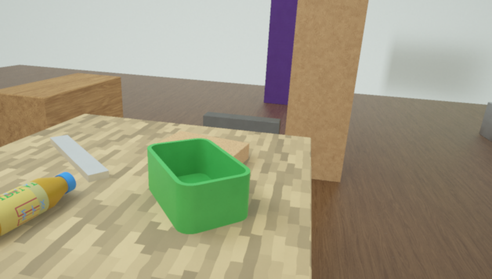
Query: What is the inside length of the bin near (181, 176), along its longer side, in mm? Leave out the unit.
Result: 153
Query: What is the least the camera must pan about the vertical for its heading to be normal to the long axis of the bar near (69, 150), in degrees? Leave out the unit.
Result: 48
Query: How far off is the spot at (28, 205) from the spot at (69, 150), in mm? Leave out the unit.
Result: 238
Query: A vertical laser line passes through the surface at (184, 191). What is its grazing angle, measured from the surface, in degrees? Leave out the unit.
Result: 0
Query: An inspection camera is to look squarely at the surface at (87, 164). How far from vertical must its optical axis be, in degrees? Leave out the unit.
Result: 0
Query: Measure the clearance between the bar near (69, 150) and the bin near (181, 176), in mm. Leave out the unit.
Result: 78
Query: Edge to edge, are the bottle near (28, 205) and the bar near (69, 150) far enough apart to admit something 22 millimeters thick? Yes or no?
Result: yes
